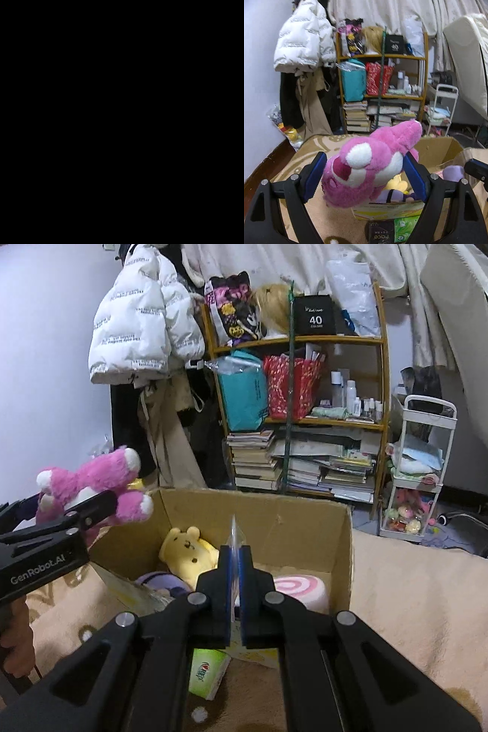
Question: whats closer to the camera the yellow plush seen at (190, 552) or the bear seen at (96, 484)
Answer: bear

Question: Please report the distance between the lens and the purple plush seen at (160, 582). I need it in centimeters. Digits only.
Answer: 20.8

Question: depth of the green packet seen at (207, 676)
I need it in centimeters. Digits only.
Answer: 15.7

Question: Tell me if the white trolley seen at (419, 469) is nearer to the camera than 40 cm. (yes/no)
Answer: no

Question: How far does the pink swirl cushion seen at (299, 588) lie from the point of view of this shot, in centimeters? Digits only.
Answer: 18.9

